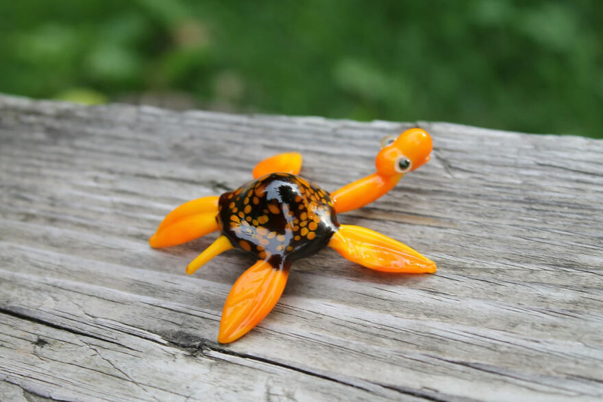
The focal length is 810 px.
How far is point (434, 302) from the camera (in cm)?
15.8
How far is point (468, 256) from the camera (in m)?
0.167
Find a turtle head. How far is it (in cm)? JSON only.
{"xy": [403, 152], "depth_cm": 17.2}
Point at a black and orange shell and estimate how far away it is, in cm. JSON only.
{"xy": [277, 218], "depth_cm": 16.1}
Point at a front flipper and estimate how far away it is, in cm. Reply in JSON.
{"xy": [378, 251], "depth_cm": 16.3}
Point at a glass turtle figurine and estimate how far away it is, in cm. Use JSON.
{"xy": [293, 227], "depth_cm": 16.1}
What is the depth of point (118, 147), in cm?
21.2
